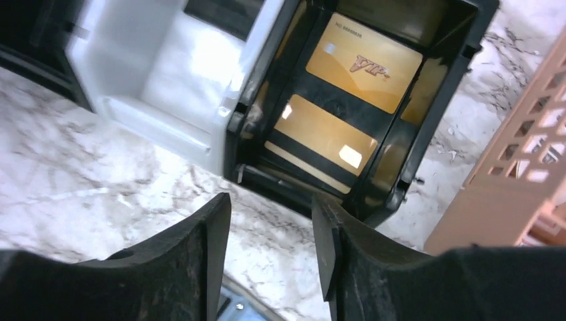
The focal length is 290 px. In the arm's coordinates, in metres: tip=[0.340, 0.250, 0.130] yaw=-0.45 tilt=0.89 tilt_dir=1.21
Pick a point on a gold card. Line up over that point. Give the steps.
Gold card: at (360, 60)
Going straight down, the gripper lands at: (285, 187)
Offset right in the image ~ 0.062 m
Offset up in the image ~ 0.106 m
Image right, in the arm's axes = (cos(yaw), sin(yaw)) = (cos(-0.45), sin(-0.45)) = (0.900, -0.435)
Image up, in the arm's axes = (-sin(yaw), cos(yaw)) = (0.435, 0.900)
Move = offset right * image right + offset up * image up = 0.062 * (0.900, -0.435) + 0.106 * (0.435, 0.900) = (0.102, 0.068) m
New position = tip + move = (0.340, 0.250) + (0.102, 0.068) = (0.442, 0.318) m
Distance to move = sqrt(0.102**2 + 0.068**2) = 0.123 m
Lined up already (within 0.02 m)? 0.123 >= 0.02, so no
